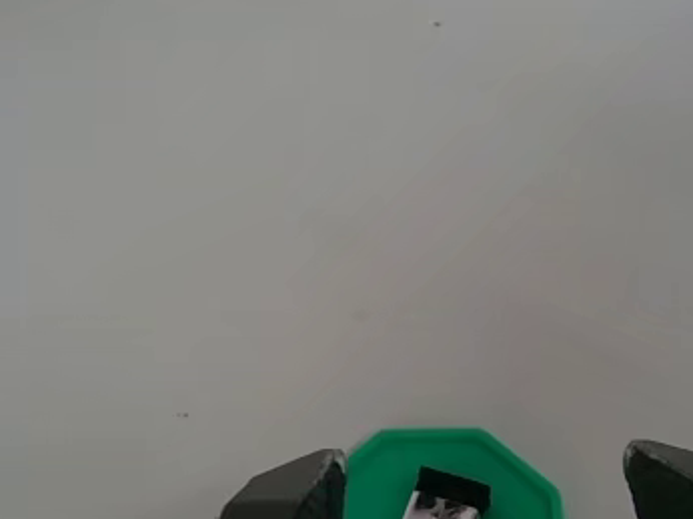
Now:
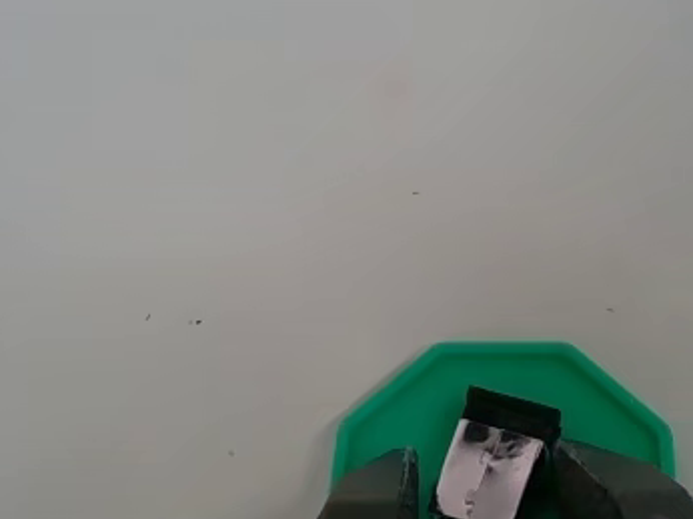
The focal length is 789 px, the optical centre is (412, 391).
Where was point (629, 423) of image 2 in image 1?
[532, 491]
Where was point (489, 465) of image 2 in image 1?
out of view
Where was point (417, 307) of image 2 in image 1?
[365, 404]
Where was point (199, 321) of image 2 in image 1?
[182, 415]
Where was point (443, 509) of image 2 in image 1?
out of view
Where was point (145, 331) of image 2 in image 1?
[136, 423]
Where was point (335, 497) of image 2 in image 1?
on the gripper
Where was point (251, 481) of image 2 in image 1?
out of view
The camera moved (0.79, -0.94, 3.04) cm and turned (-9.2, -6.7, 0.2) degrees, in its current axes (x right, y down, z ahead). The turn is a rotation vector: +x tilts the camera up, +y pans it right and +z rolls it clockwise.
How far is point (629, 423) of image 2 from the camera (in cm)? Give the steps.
In image 1: (532, 491)
Lens distortion: small
With the camera's turn undone = (532, 491) rotated by (9.2, 6.7, -0.2) degrees = (628, 364)
Disparity in y = 364 − 423 = -59 px
Pixels from centre = 364 − 391 = -27 px
Depth = (focal length × move down − pixels from centre × move ahead) ÷ disparity = (789 × (-0.94) − (-27) × 3.04) ÷ (-59) = (-741.66 − (-82.08)) ÷ (-59) = -659.58 ÷ (-59) = 11.2 cm
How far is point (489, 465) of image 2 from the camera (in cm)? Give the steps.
In image 1: out of view, so can't triangulate
Depth by eye ≈ 10.3 cm
